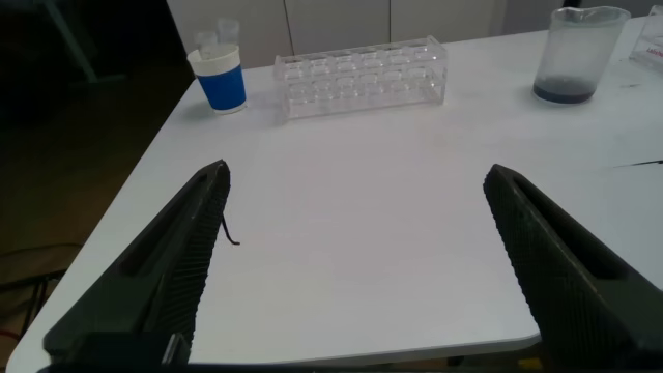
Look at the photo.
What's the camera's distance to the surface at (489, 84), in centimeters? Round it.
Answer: It's roughly 51 cm from the lens.
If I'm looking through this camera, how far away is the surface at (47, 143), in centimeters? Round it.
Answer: Its depth is about 221 cm.
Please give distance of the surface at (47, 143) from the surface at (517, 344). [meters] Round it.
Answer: Just about 2.83 m.
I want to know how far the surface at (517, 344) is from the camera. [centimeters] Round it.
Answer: About 24 cm from the camera.
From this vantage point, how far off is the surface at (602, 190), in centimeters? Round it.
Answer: Looks like 33 cm.
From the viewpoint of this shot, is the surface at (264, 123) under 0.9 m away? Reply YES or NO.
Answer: YES
